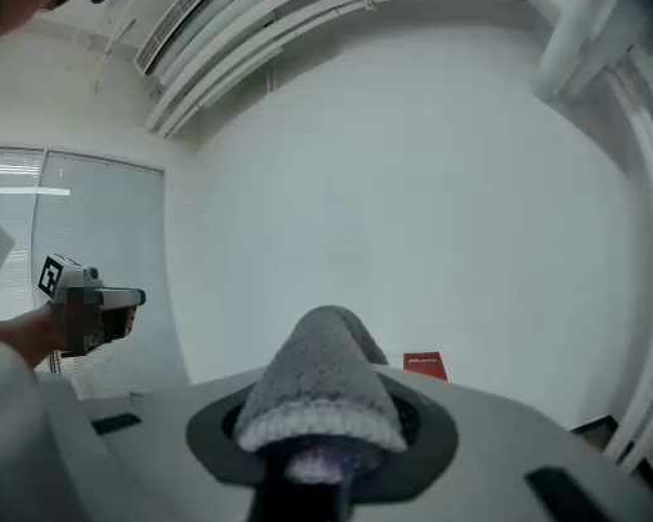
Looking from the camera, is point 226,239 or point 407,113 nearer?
point 407,113

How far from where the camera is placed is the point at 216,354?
1.30 m

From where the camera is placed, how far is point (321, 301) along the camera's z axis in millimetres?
1010

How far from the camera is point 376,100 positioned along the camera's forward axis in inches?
32.75

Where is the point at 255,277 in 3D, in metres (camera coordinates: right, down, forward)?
(-0.477, 0.111, 1.213)

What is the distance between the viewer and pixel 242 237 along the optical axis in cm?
125.6

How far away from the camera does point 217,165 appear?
1391mm

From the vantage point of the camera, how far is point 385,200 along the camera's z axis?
2.785 ft

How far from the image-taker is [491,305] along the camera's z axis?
0.65 metres

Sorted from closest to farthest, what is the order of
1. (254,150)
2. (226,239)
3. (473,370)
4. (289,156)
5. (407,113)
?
(473,370), (407,113), (289,156), (254,150), (226,239)

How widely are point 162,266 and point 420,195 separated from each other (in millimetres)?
1876

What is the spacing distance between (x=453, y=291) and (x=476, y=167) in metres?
0.56

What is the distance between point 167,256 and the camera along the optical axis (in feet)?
4.29

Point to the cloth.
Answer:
(321,385)

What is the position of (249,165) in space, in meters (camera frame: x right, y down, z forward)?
(-0.551, -0.689, 1.222)

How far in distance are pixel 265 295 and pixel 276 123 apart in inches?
46.16

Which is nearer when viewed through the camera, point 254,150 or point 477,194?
point 477,194

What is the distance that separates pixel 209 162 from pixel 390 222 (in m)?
1.65
